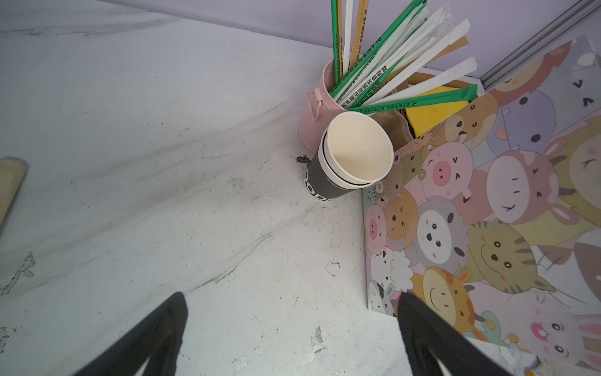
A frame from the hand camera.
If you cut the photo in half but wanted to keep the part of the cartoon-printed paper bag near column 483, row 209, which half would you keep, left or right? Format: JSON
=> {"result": "right"}
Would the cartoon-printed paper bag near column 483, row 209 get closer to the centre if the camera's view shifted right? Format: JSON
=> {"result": "yes"}
